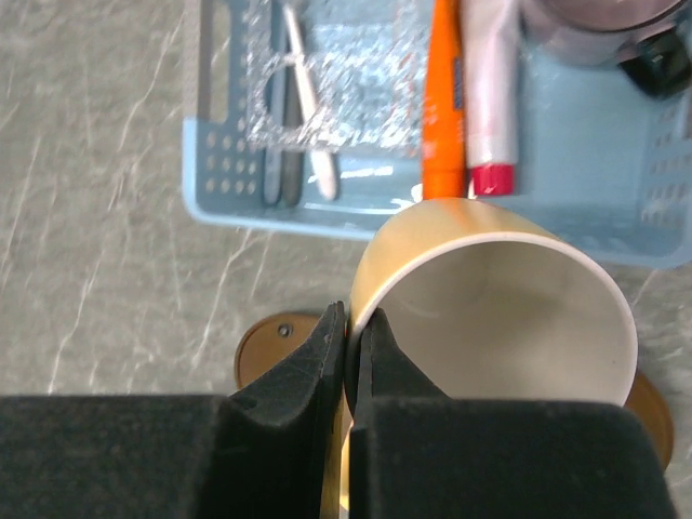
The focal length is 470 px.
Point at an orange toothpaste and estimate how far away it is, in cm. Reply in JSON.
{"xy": [443, 97], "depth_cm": 29.7}
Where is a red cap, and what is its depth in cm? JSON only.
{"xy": [493, 181], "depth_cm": 29.6}
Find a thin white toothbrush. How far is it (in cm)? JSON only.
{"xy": [309, 97], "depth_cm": 34.4}
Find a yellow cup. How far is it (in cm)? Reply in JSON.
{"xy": [496, 314], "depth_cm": 19.2}
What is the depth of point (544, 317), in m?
0.170
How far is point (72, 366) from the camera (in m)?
0.459
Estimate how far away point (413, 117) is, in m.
0.334
